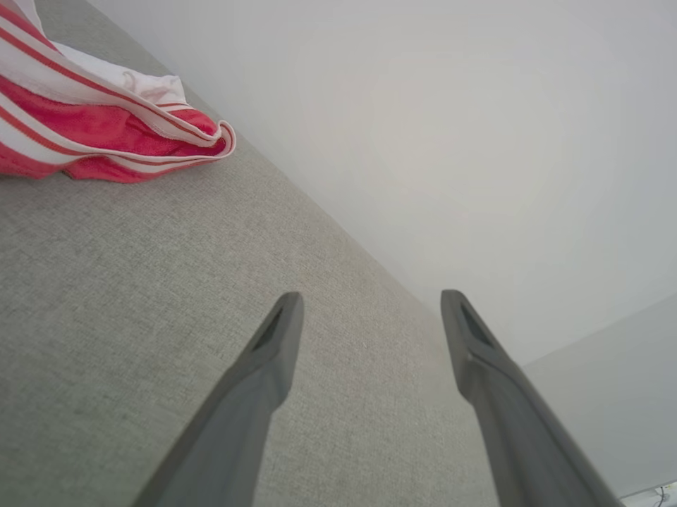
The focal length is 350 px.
Say the depth of the spot at (x=148, y=229). (in m) about 0.223 meters
Depth to the spot at (x=371, y=127), please. (in m) about 0.500 meters
How far away from the viewer does the spot at (x=247, y=117) sit? (in m) about 0.516 meters
Next: the spot at (x=673, y=229) or the spot at (x=12, y=365), which is closer to the camera? the spot at (x=12, y=365)
What's the depth to the spot at (x=285, y=225)? (in m) about 0.330 meters
What's the distance between the spot at (x=285, y=225) and the spot at (x=548, y=251)? (in m) about 0.491 meters
Depth reading at the spot at (x=548, y=251)? (in m) about 0.582 meters
